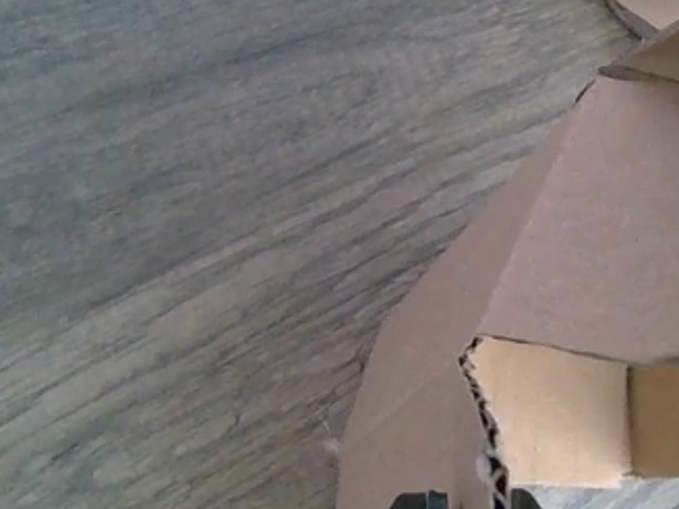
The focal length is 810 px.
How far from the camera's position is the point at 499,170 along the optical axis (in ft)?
1.026

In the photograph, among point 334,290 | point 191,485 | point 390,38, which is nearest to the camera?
point 191,485

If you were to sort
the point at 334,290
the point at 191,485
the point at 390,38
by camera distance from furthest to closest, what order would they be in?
the point at 390,38
the point at 334,290
the point at 191,485

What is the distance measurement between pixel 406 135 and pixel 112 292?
0.120 metres

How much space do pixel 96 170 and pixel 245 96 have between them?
0.192 ft

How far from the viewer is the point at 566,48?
0.331 meters

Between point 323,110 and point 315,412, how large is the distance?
11.2cm

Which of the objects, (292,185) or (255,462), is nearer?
(255,462)

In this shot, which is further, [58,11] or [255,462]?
[58,11]

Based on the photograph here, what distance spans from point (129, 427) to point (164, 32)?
0.465 ft

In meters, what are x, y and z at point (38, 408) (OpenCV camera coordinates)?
(-0.093, 0.048, 0.271)

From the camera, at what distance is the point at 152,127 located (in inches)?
11.76

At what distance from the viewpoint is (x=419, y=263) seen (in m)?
0.298

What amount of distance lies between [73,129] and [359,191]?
0.101 m

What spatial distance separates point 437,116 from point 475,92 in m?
0.020

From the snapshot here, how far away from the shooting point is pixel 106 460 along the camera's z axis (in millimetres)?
269

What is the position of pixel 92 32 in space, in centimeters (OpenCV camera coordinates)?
(-8.8, -8.0, 30.5)

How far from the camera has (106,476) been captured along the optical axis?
268 mm

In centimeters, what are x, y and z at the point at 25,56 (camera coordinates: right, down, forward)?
(-10.8, -6.9, 29.9)

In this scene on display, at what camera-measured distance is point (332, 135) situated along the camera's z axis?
1.008 feet

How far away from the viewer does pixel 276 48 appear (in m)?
0.313

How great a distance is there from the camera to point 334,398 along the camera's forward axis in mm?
283
